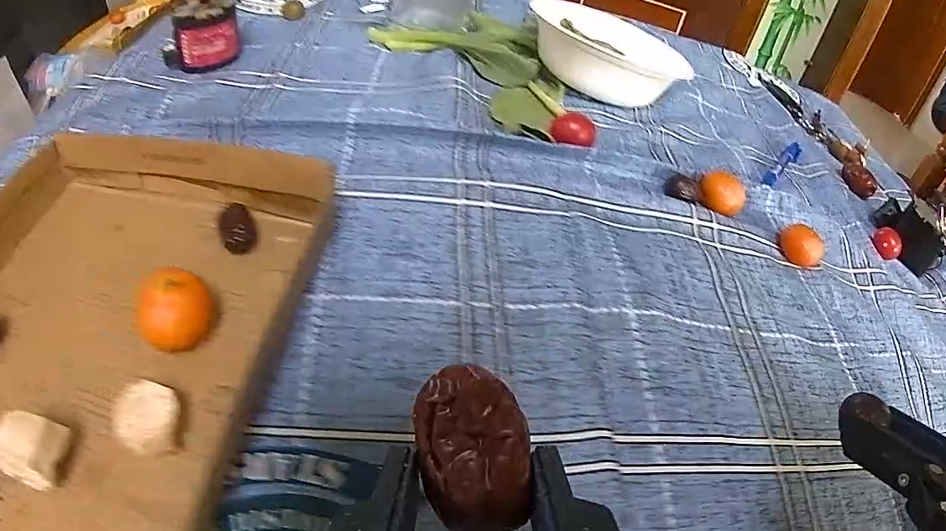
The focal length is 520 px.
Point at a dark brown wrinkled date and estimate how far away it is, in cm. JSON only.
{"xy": [473, 440], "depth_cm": 11.2}
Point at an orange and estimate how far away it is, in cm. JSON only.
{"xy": [175, 308], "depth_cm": 18.4}
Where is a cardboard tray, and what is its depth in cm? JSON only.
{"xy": [58, 255], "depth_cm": 21.8}
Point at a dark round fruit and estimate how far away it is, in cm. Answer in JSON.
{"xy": [235, 221], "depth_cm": 23.3}
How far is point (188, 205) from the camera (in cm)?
25.4
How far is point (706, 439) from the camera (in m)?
0.221
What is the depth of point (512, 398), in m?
0.120
